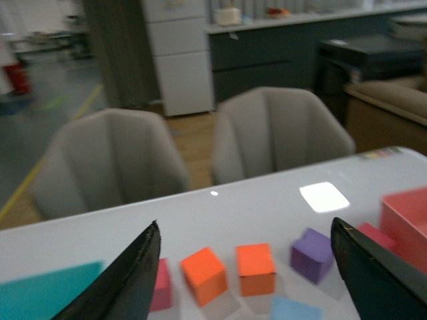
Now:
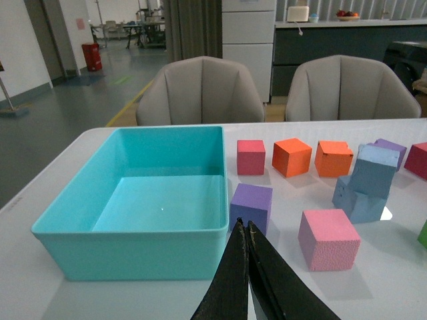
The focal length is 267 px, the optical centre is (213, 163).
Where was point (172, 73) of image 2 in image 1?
[73, 136]
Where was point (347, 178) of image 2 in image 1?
out of view
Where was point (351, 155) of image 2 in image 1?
[274, 273]
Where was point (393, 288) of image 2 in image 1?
out of view
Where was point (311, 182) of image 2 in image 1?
[233, 309]
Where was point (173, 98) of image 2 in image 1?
[78, 166]
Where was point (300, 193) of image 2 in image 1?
out of view
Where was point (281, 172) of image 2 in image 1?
[195, 297]
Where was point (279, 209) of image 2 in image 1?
out of view
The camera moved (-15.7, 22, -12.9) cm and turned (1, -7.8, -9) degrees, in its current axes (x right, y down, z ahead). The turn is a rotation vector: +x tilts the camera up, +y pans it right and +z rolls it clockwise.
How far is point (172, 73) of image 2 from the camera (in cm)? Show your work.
In image 1: (73, 136)
Lens distortion: small
Corrected for the turn = (73, 136) rotated by (-1, 7.8, 9) degrees = (122, 125)
Parallax in y = 125 − 73 = 52 px
Pixels from centre = 125 − 163 = -38 px
Depth = (focal length × move down − pixels from centre × move ahead) ÷ parallax = (267 × 22 − (-38) × (-12.9)) ÷ 52 = (5874 − 490.2) ÷ 52 = 5383.8 ÷ 52 = 103.5 cm
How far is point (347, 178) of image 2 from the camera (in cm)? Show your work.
In image 1: out of view, so can't triangulate
Estimated depth ≈ 46.3 cm
